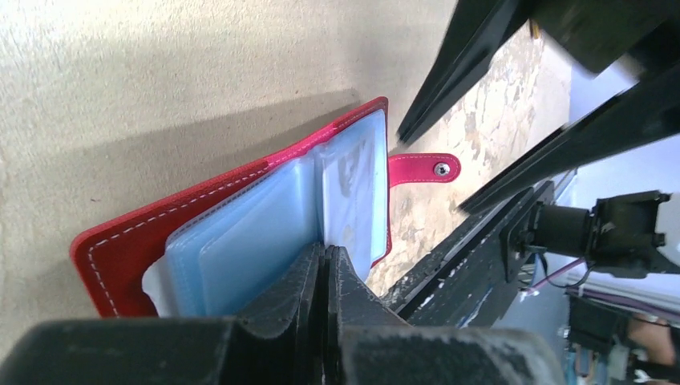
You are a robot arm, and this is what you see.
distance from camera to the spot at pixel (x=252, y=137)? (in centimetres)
about 15.1 cm
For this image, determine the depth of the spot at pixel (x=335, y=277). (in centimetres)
about 10.1 cm
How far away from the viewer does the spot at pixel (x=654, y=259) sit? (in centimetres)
about 35.1 cm
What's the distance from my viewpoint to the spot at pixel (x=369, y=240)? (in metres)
about 0.187 m
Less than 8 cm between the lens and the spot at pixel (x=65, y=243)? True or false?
false
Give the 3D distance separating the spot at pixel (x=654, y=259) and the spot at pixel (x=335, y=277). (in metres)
about 0.409 m
